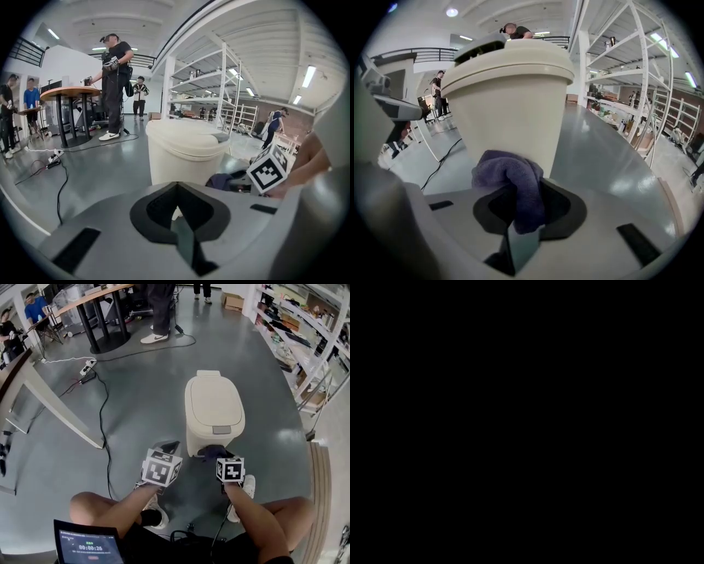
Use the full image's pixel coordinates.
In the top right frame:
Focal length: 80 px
**Question:** nearer the camera? pixel column 462, row 162 or pixel column 581, row 120
Use a full sentence.
**Answer:** In the depth comparison of pixel column 462, row 162 and pixel column 581, row 120, the closer one is pixel column 462, row 162.

**Question:** how far away is pixel column 575, row 154 from the camera in this shot
Use a full sentence.
**Answer:** Relative to the camera, pixel column 575, row 154 sits at a depth of 19.8 inches.

**Question:** How far is it from pixel column 577, row 117 over to pixel column 575, row 154? Use a full sentence.
**Answer:** In the real scene, pixel column 577, row 117 and pixel column 575, row 154 are separated by 38.0 inches, point to point.

**Question:** In this image, is pixel column 568, row 108 over 100 inches away from the camera?
**Answer:** No

**Question:** What's the camera's distance to pixel column 577, row 117? Use a full sentence.
**Answer:** Along the camera's viewing axis, pixel column 577, row 117 is 47.6 inches out.

